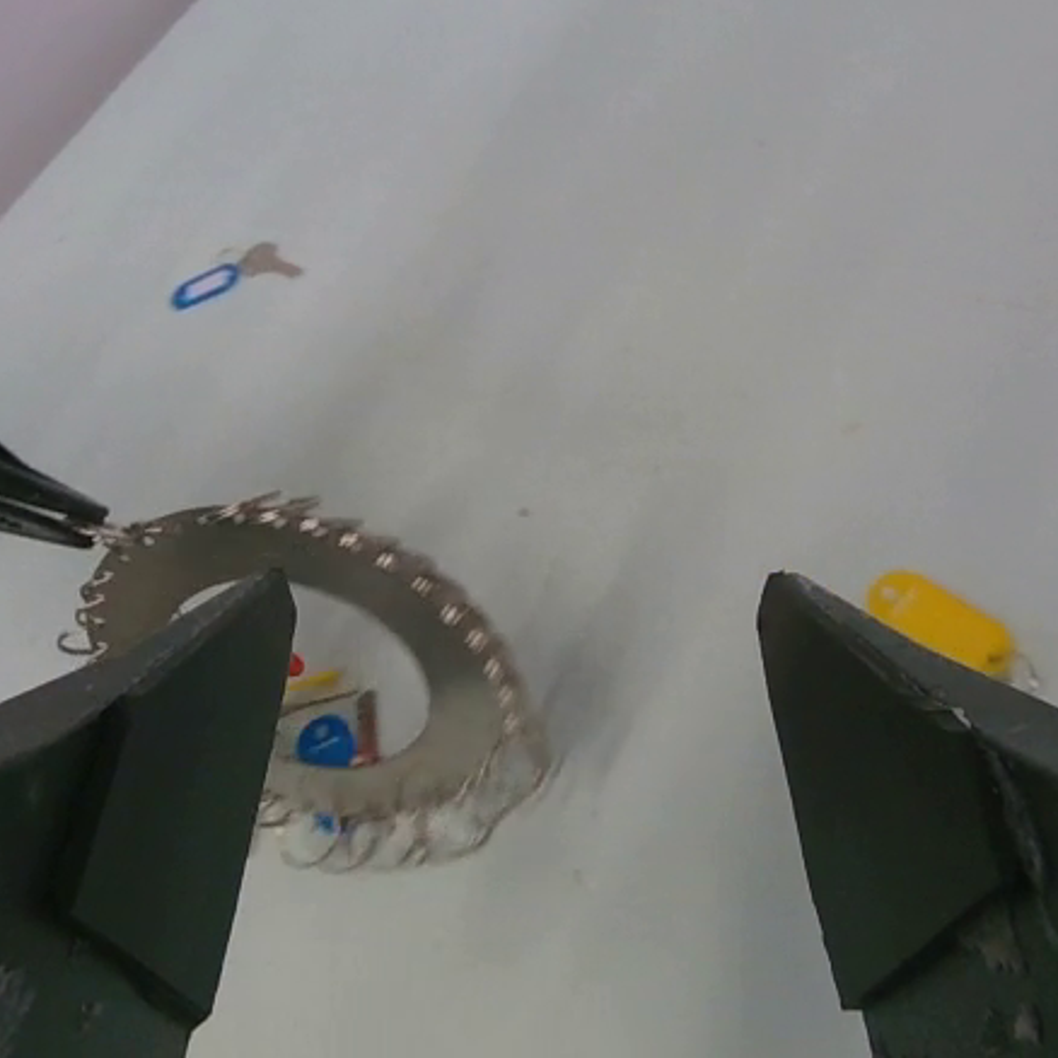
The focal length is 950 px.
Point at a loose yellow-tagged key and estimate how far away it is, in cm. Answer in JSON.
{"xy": [938, 619], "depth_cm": 30.1}
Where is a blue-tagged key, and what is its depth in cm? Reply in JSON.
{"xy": [211, 288], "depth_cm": 56.3}
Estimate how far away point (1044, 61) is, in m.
0.41
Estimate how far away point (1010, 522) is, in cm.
31.1
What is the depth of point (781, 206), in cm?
42.3
